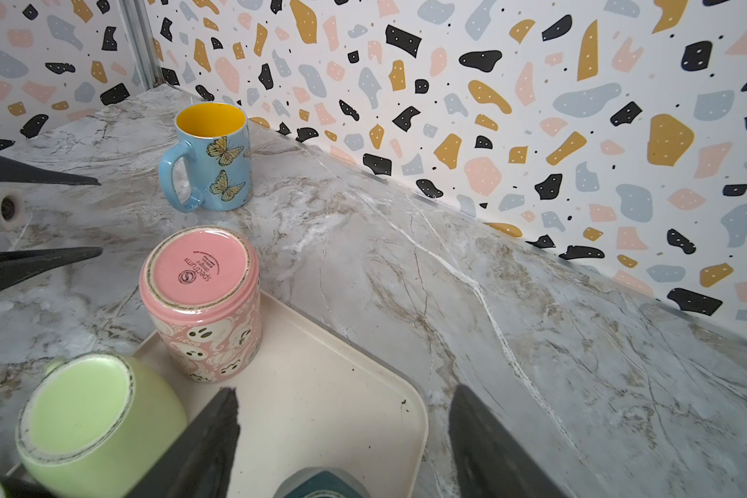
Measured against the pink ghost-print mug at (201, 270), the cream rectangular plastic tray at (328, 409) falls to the right in the image.
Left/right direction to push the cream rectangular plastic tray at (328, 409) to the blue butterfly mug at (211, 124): left.
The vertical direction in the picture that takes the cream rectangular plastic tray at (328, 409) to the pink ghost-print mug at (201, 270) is up.
